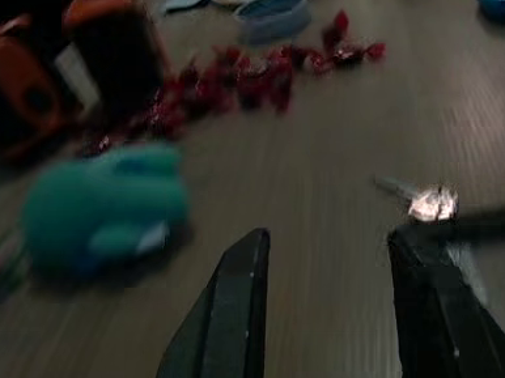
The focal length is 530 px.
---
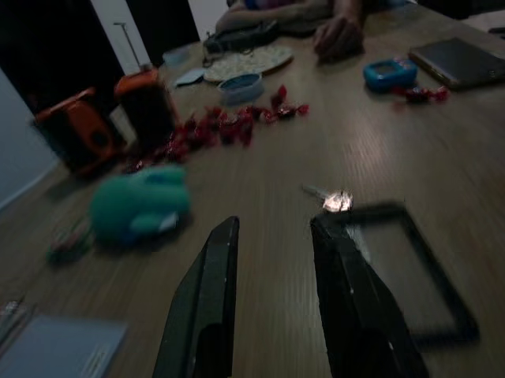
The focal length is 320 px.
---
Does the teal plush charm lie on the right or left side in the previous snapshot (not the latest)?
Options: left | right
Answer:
left
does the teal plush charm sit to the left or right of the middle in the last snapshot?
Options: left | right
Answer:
left
